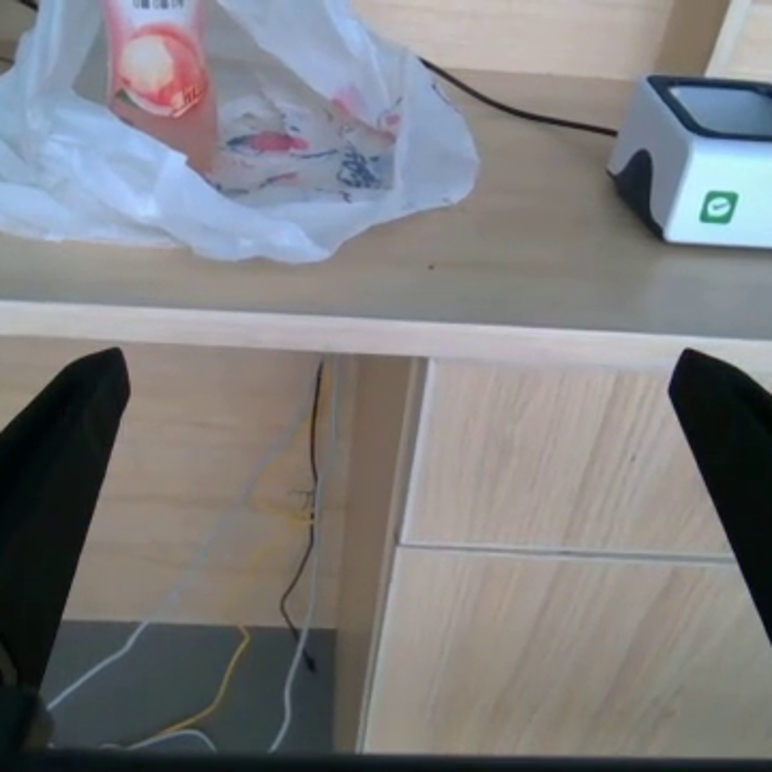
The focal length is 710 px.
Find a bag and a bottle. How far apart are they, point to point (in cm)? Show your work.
Bag: pixel (346, 157), depth ≈ 46.8 cm
Bottle: pixel (161, 97), depth ≈ 40.7 cm
Offset across the image ≈ 10.7 cm
Depth offset = 46.8 - 40.7 = 6.1 cm
Straight-line distance = sqrt(offset across the image^2 + depth offset^2) = sqrt(10.7^2 + 6.1^2) = 12.3 cm
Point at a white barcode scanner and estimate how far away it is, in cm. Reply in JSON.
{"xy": [732, 170], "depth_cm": 37.9}
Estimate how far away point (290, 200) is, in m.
0.376
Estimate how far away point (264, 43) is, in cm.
51.6
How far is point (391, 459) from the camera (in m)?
0.416
